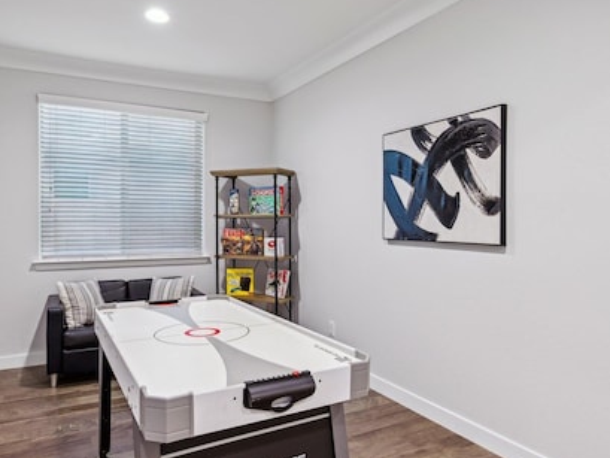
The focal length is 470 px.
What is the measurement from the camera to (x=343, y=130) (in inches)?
150

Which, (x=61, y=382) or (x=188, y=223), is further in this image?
(x=188, y=223)

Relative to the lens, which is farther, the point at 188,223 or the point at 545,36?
the point at 188,223

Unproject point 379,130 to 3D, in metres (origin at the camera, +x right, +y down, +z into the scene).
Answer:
(0.53, -0.71, 3.40)

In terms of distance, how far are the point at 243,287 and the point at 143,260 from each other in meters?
0.97

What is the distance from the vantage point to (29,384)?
3.60 metres

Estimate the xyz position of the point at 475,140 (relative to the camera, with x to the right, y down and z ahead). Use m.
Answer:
(0.94, -0.49, 2.62)

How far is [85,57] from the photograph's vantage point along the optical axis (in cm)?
400

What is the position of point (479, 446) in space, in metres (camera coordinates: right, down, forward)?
(0.97, 1.21, 2.66)

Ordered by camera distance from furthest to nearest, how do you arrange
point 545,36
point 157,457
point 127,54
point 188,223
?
point 188,223 > point 127,54 > point 545,36 > point 157,457

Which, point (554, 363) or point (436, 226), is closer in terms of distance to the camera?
point (554, 363)

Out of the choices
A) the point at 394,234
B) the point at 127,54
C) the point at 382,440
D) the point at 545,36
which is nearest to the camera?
the point at 545,36

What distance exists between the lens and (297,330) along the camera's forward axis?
7.17 ft

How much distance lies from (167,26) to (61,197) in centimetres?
182

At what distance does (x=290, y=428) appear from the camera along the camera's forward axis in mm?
1677

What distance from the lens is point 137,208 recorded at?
4455 mm

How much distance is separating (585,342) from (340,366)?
1.25 metres

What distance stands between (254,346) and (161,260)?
2850 mm

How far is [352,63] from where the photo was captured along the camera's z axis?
3687 mm

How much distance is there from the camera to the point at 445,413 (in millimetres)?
2907

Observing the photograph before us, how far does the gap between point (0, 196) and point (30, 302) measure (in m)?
0.92

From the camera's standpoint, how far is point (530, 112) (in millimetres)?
2364

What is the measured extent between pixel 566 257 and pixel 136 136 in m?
3.69
